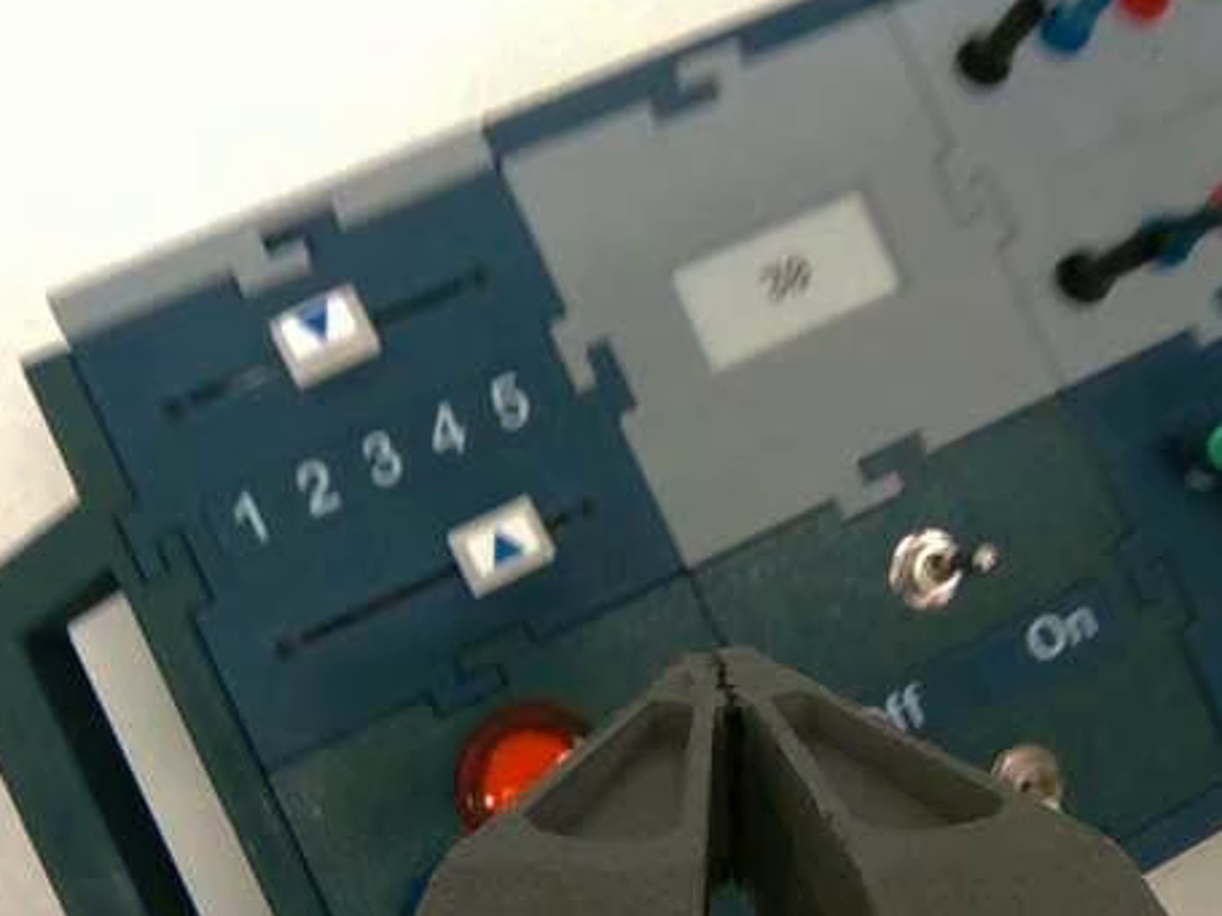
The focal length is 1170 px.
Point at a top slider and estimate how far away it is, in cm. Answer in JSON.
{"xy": [326, 337], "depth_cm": 23.6}
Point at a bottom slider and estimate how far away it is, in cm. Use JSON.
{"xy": [506, 549], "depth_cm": 23.9}
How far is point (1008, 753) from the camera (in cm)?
26.4
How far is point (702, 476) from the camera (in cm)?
26.0
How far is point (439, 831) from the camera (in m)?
0.25
